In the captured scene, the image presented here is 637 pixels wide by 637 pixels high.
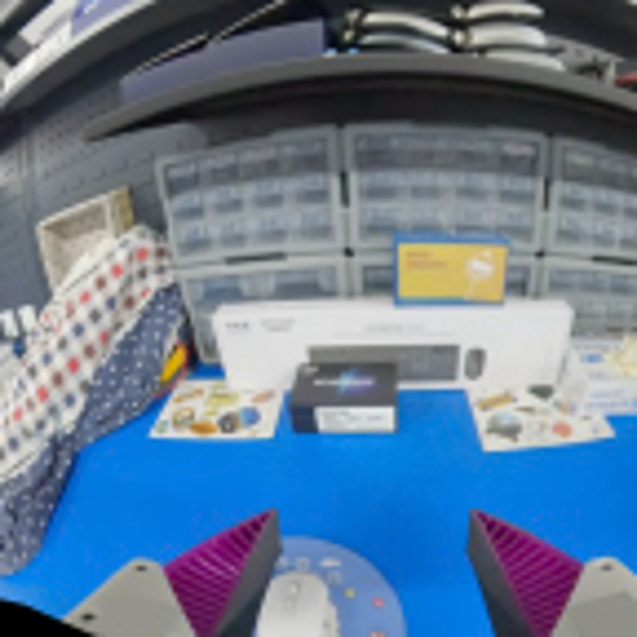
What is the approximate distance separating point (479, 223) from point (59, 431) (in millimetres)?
713

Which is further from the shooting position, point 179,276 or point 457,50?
point 179,276

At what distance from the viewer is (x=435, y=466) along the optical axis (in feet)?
1.412

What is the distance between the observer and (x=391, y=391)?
0.495 meters

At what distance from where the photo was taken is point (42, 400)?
1.557ft

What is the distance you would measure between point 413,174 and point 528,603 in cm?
50.5

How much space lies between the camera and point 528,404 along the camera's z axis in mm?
498

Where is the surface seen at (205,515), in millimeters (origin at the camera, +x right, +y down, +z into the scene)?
(-142, 228, 406)

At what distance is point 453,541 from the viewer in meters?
0.333

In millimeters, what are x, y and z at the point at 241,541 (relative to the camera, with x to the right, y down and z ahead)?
(-30, 77, 119)

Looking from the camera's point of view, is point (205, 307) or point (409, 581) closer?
point (409, 581)

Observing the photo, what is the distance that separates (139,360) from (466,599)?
1.840 feet

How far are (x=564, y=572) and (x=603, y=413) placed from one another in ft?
1.678

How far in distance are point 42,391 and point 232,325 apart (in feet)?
1.092

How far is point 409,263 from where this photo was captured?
1.581ft

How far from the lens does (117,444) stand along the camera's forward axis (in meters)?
0.534

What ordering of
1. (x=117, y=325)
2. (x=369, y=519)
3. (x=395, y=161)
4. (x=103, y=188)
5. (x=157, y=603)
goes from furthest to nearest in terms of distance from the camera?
1. (x=103, y=188)
2. (x=117, y=325)
3. (x=395, y=161)
4. (x=369, y=519)
5. (x=157, y=603)

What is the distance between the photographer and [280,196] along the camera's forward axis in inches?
21.11

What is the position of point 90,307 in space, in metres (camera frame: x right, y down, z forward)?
(-0.369, -0.029, 0.544)

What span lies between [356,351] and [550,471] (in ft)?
1.032

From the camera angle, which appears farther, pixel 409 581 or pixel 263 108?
pixel 263 108

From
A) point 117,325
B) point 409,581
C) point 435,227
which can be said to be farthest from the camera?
point 117,325

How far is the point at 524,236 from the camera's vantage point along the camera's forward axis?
49.6cm
